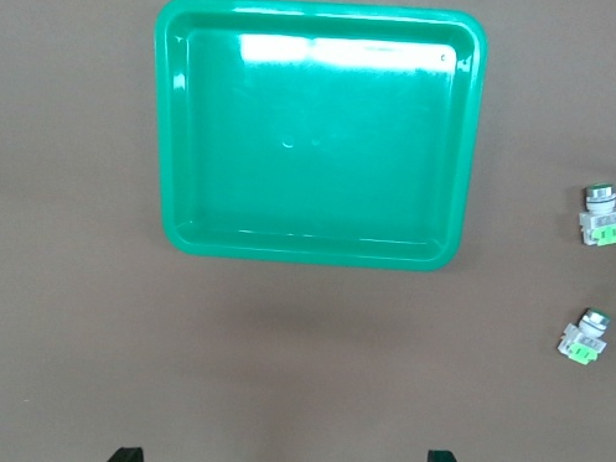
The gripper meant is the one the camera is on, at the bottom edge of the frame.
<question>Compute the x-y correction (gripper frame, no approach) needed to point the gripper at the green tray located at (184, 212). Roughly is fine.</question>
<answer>Move 0.14 metres left and 0.10 metres up.</answer>
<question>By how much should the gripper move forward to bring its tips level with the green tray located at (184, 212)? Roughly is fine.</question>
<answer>That'd be 0.40 metres.</answer>
